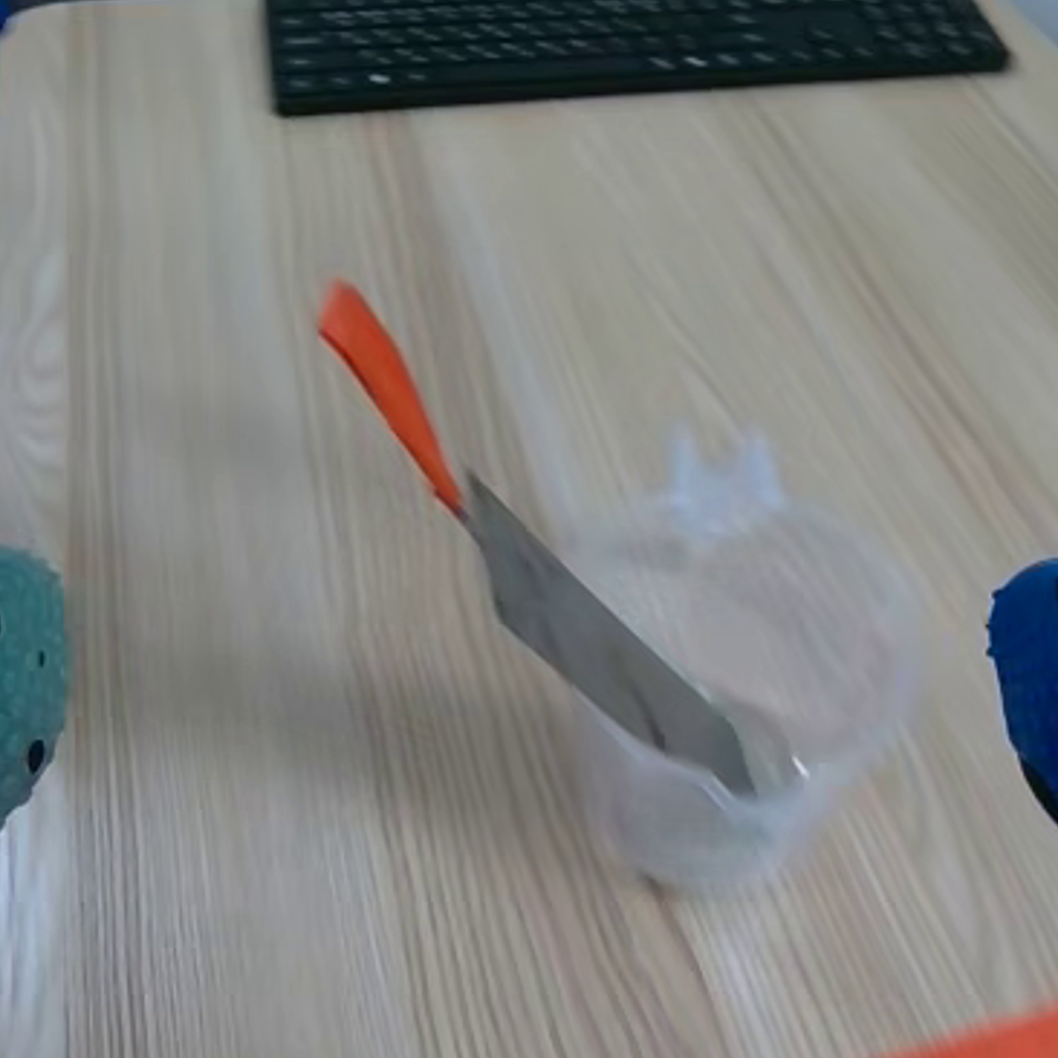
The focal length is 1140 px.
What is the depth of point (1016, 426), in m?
0.47
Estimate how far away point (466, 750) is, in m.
0.36
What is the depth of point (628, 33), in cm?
61.8
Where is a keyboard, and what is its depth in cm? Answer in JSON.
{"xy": [466, 36], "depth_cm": 60.3}
